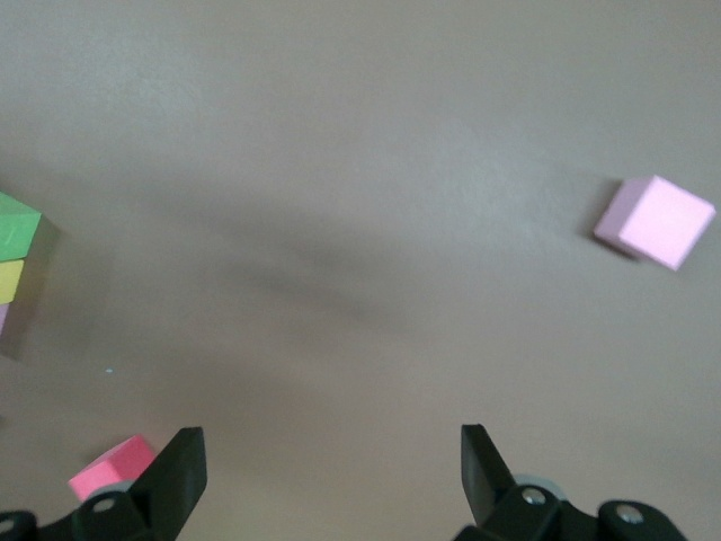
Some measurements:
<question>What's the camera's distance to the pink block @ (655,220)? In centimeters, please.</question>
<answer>about 38.7 centimetres</answer>
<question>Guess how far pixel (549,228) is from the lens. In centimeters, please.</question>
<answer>about 45.4 centimetres</answer>
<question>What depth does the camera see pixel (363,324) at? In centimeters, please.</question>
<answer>about 49.3 centimetres</answer>
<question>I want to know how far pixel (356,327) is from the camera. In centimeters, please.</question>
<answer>about 49.4 centimetres</answer>
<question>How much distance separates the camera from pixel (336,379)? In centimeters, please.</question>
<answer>about 50.6 centimetres</answer>
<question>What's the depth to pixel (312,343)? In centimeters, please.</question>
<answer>about 50.3 centimetres</answer>
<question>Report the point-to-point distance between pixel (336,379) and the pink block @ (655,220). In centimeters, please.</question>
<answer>about 35.9 centimetres</answer>
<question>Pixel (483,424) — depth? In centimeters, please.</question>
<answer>about 49.2 centimetres</answer>
